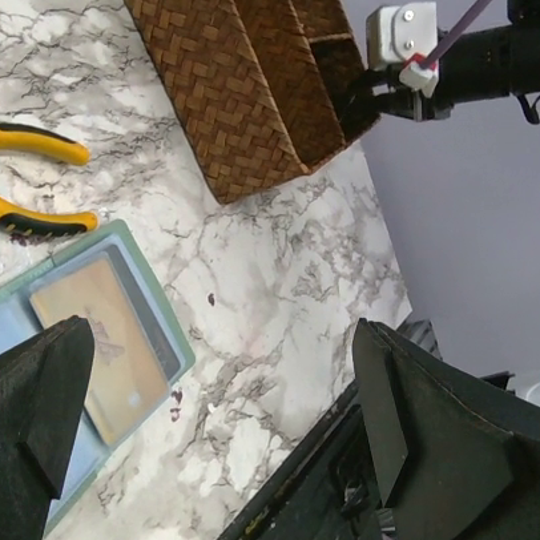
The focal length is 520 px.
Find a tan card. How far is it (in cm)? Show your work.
Pixel: (127, 387)
Edge pixels: (67, 277), (139, 421)
Apparent span = √((139 - 67)² + (421 - 277)²) = 161 px
True span ≈ 8.6 cm
Distance from the camera = focal length · true span / apparent span = 520 · 8.6 / 161 = 27.8 cm
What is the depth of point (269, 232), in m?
0.471
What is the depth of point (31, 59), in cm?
29.4
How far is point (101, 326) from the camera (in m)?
0.277
